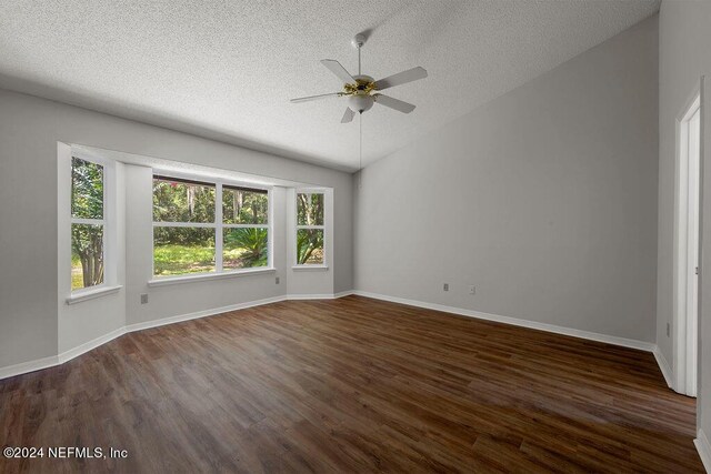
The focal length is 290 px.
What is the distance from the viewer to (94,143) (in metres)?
2.94

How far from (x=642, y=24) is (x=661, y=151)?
138cm

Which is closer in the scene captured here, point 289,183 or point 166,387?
point 166,387

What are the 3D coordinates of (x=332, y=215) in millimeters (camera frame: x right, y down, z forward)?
(-446, -414, 5586)

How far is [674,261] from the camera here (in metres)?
2.29

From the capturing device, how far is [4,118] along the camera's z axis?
2.47 meters

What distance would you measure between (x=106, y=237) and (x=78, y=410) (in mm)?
2221

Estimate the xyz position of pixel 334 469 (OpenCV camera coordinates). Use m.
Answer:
(-0.11, 1.21, 1.49)

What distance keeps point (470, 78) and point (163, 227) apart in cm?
459

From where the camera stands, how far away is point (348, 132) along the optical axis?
14.0 ft

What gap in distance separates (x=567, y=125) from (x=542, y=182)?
2.33 feet

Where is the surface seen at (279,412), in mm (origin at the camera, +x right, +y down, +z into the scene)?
(-524, 1208, 1962)

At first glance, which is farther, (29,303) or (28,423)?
(29,303)

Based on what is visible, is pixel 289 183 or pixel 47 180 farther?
pixel 289 183

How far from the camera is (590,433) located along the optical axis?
1.75 metres

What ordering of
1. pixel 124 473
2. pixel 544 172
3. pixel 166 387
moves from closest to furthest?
1. pixel 124 473
2. pixel 166 387
3. pixel 544 172

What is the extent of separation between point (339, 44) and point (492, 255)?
3307 millimetres

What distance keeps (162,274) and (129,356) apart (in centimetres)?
151

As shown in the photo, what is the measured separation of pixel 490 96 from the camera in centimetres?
395

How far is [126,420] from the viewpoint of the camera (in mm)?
1886

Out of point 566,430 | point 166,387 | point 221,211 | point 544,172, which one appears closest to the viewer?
point 566,430

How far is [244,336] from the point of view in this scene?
11.3ft

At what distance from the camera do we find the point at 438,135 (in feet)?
15.3
